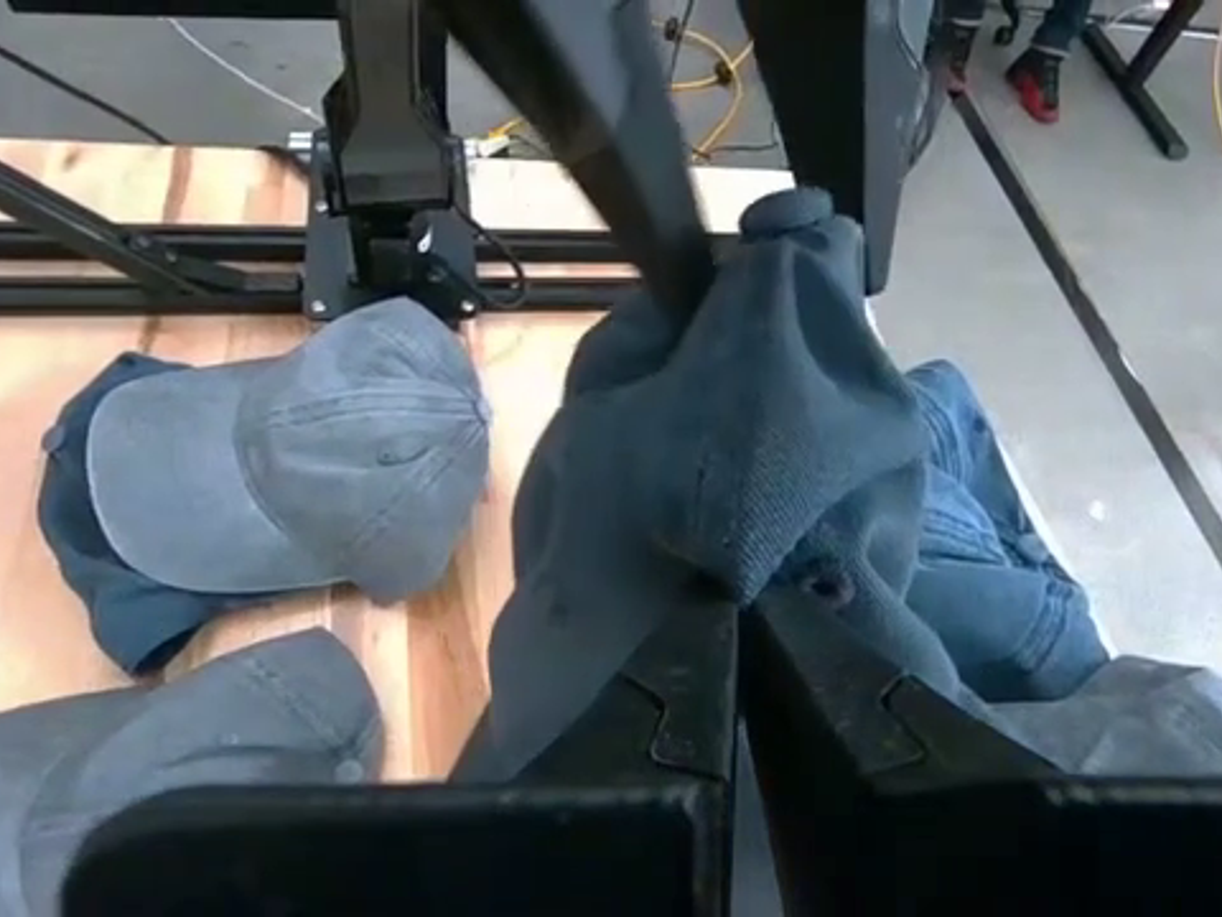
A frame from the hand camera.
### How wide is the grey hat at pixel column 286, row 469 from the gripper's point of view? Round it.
15 cm

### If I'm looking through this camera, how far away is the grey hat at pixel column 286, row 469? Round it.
47 cm

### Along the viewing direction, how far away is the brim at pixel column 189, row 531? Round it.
46 cm

